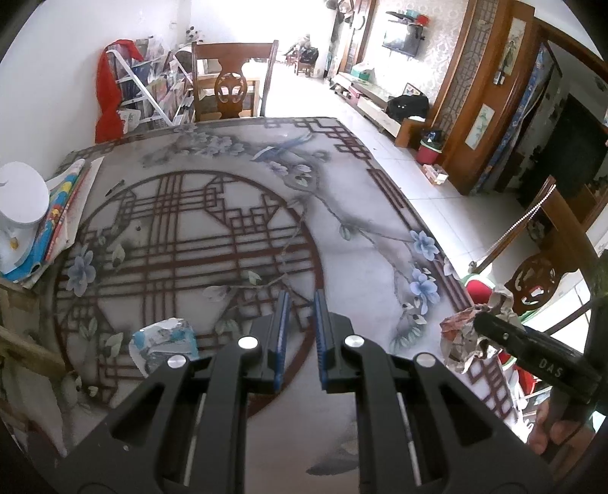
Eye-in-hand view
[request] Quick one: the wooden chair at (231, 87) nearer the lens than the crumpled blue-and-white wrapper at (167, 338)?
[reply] no
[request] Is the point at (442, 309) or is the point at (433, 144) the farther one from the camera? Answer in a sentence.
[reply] Of the pair the point at (442, 309) and the point at (433, 144), the one farther out is the point at (433, 144).
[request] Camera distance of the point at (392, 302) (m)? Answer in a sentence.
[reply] Seen from the camera, the point at (392, 302) lies at a depth of 0.294 m.
